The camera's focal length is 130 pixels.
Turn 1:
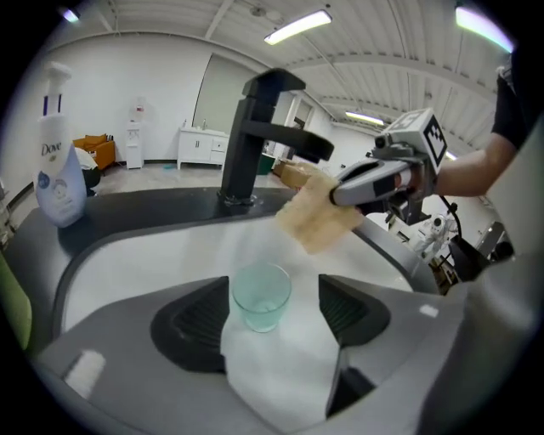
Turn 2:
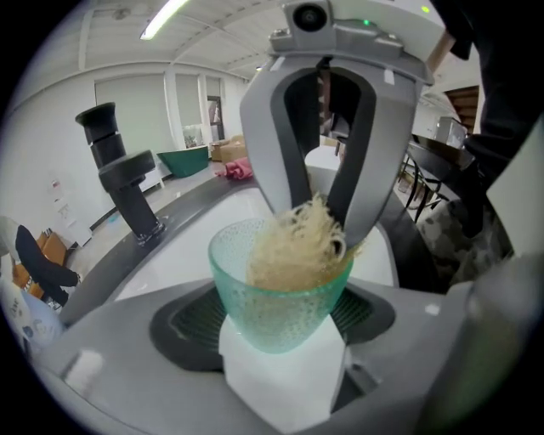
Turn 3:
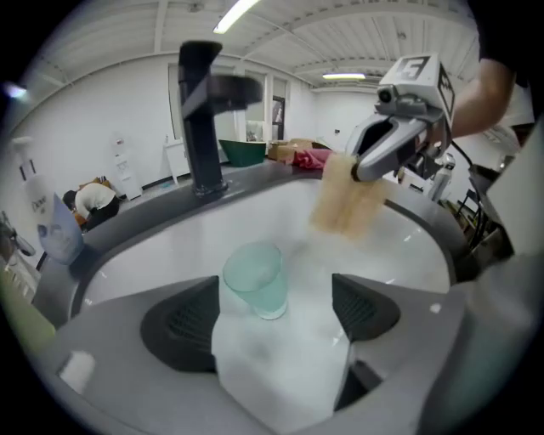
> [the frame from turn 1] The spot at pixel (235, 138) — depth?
16.6 cm
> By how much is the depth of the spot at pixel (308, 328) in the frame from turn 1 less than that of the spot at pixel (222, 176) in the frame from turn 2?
24.2 cm
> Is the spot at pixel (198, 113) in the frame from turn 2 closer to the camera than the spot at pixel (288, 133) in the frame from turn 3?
yes
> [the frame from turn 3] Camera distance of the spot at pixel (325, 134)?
422.4 cm
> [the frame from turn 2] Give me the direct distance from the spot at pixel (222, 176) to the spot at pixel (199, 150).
296.2 cm
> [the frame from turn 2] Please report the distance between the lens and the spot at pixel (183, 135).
245.8 cm
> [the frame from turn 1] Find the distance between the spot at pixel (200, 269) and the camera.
11.4 cm
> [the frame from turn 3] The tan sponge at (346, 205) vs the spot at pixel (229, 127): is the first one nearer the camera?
yes
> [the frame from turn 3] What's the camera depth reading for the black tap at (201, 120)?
12.9 cm
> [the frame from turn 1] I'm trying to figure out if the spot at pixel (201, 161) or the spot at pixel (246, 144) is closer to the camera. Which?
the spot at pixel (246, 144)
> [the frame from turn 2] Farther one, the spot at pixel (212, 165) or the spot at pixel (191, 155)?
the spot at pixel (212, 165)
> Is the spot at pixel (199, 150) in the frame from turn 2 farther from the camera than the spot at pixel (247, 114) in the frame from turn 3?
no
